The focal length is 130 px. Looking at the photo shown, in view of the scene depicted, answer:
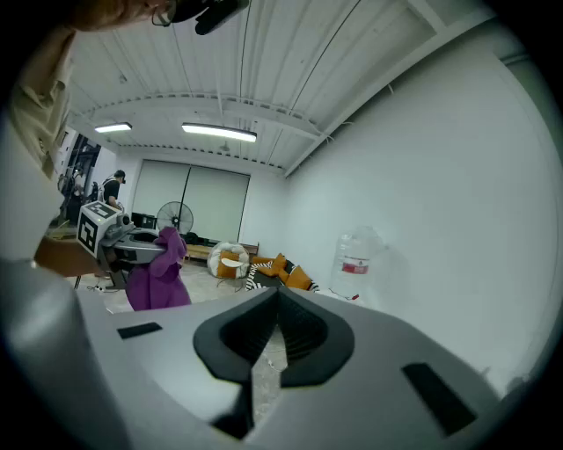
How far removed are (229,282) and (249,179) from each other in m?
2.636

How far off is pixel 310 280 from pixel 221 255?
1.964 m

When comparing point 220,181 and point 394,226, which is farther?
point 220,181

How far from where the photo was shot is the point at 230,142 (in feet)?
8.461

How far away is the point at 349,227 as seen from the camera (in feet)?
4.206

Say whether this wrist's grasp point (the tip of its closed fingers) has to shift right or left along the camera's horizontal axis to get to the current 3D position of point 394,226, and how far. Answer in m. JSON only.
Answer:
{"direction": "right", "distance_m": 0.824}

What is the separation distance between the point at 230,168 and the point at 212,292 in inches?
116.84

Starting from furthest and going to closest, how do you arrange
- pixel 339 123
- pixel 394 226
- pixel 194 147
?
1. pixel 194 147
2. pixel 339 123
3. pixel 394 226

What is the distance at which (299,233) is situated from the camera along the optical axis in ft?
8.025

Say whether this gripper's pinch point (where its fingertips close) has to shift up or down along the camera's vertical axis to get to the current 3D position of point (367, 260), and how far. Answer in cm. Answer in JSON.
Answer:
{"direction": "down", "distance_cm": 20.2}

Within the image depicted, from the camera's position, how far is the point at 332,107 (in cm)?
133.6

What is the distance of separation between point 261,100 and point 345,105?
3.536ft

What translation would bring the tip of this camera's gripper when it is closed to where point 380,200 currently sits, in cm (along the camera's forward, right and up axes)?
(85.3, 82.4, 23.8)

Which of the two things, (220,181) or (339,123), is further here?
(220,181)

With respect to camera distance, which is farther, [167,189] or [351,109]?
[167,189]

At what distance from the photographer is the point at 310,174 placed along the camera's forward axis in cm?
237.8

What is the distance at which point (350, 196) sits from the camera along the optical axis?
133.5 cm

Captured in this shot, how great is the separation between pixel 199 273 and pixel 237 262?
0.977m

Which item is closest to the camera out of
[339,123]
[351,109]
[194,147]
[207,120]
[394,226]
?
[394,226]

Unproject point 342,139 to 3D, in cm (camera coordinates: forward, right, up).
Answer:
(154.4, 81.5, 113.5)

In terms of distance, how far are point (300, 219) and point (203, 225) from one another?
262.8 cm

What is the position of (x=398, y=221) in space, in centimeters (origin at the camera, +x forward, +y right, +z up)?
(78.3, 83.1, 1.4)

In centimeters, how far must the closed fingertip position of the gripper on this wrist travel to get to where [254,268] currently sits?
264.8

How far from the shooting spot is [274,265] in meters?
2.660

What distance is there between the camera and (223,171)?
343.4 centimetres

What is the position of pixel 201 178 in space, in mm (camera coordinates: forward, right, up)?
(3286, -2237, 1229)

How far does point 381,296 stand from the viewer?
0.771 metres
